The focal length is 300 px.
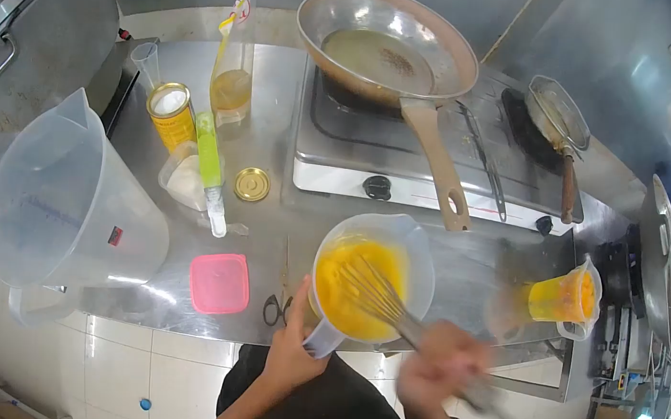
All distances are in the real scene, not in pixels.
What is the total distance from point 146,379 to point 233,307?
3.532 feet

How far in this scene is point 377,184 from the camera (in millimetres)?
478

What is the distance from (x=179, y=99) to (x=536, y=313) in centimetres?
86.3

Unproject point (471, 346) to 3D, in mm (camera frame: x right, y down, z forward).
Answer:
(109, 101, 192)

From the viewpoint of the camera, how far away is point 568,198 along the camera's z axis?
1.441ft

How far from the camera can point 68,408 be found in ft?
2.523

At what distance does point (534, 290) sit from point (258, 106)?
728mm

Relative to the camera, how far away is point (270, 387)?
30.3 centimetres

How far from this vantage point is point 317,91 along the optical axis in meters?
0.475

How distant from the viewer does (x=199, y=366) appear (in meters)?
1.113

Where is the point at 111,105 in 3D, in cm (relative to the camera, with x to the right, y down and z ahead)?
(-47.0, -24.5, 47.2)

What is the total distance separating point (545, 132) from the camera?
1.606ft

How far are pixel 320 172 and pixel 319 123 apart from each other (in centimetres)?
8.0

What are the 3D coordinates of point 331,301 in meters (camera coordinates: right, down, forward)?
(-0.004, 0.126, 0.393)

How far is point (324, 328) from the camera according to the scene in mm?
309

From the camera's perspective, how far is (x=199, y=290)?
42.9 centimetres

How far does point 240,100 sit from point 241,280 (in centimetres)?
32.3

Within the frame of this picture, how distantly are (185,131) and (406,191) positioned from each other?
15.41 inches
